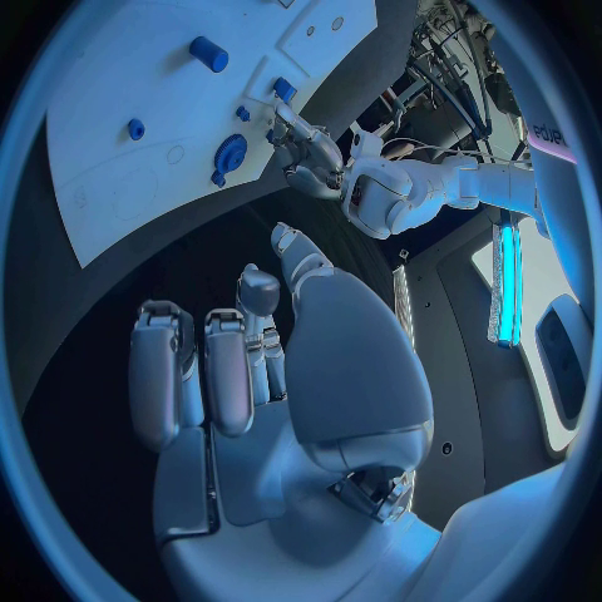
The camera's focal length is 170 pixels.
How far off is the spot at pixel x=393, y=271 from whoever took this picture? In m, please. Approx. 2.67m.
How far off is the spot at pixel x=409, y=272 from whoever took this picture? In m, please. Approx. 2.25m.
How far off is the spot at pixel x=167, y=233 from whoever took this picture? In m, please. Approx. 0.25m.
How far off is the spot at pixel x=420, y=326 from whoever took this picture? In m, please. Approx. 1.54m.
